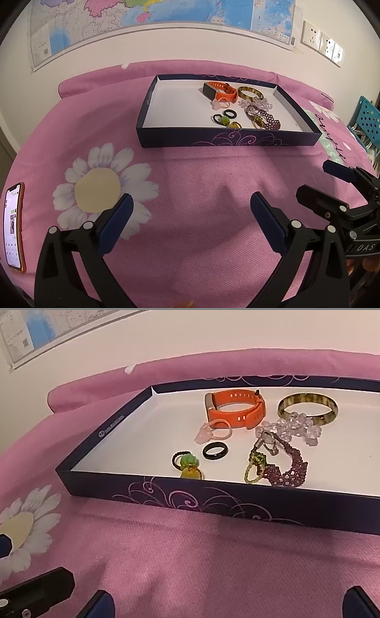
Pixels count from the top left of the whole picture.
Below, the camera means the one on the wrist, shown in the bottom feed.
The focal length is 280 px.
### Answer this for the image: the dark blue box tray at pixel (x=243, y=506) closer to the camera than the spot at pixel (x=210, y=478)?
Yep

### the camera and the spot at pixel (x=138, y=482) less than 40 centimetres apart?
Yep

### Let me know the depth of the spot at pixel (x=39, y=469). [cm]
~34.1 centimetres

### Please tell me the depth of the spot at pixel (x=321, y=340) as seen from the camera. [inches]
~12.6 inches

